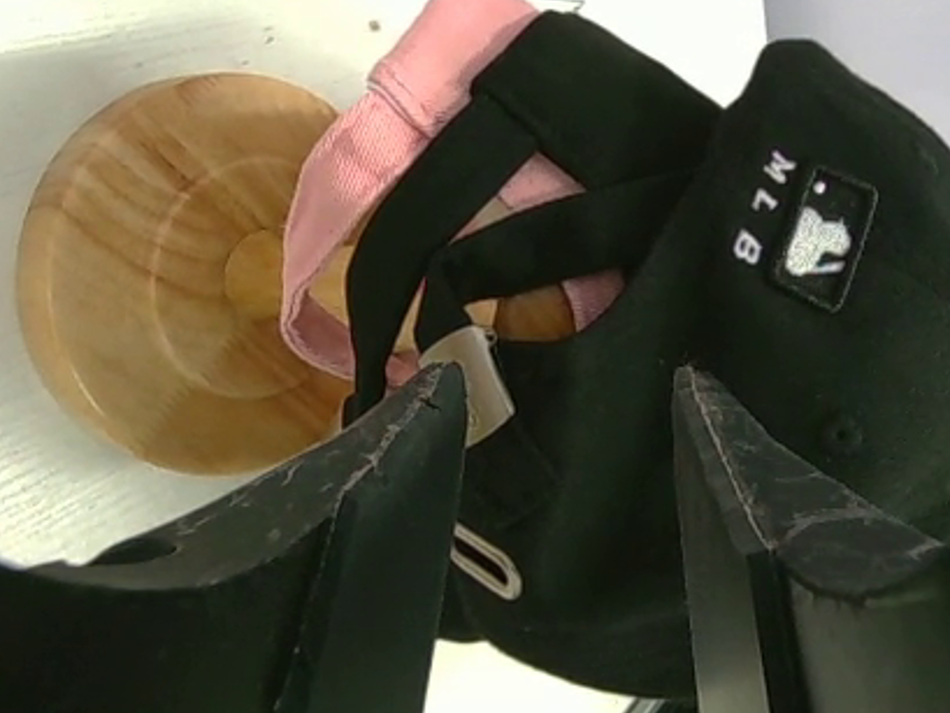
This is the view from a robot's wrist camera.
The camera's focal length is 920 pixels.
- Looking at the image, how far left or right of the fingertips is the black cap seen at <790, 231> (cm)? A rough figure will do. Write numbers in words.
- Right four centimetres.
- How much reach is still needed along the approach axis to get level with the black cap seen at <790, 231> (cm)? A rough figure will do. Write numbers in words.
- Five centimetres.
